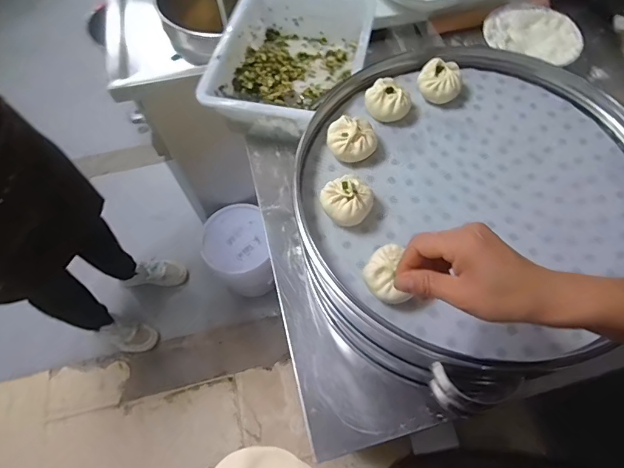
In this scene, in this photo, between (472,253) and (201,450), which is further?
(201,450)

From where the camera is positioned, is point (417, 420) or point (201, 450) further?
point (201, 450)

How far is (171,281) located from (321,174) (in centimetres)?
110.3

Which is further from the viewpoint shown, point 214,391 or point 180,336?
point 180,336

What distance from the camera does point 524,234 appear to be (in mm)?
500

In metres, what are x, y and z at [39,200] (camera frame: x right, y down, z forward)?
(-0.578, -0.072, 0.904)

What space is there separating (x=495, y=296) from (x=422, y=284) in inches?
2.30

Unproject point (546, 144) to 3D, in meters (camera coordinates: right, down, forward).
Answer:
(0.345, -0.131, 0.568)

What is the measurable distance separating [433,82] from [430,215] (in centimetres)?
21.1

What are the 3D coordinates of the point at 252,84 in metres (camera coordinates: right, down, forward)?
(-0.117, -0.301, 0.819)

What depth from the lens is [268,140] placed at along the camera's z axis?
798 millimetres

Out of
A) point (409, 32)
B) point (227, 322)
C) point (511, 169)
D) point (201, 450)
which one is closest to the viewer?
point (511, 169)

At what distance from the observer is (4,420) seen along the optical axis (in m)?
1.325

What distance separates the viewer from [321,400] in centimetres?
58.0

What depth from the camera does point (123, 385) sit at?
134.2 cm

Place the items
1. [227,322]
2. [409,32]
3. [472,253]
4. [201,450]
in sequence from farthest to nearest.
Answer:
[227,322] > [201,450] > [409,32] > [472,253]

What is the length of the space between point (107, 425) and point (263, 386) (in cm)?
48.1

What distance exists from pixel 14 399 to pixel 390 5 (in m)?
1.595

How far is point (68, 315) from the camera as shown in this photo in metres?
1.226

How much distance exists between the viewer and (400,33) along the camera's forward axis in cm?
86.2

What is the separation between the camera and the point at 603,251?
48.7 centimetres

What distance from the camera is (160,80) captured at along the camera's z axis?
927 millimetres

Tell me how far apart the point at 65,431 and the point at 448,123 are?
4.651 feet
